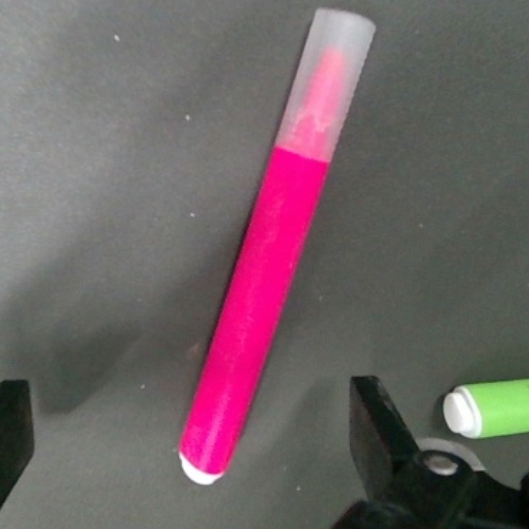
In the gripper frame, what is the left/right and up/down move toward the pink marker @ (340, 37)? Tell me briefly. 1.6 in right and 4.2 in up.
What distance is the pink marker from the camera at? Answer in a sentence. I'd say 5.7 in.
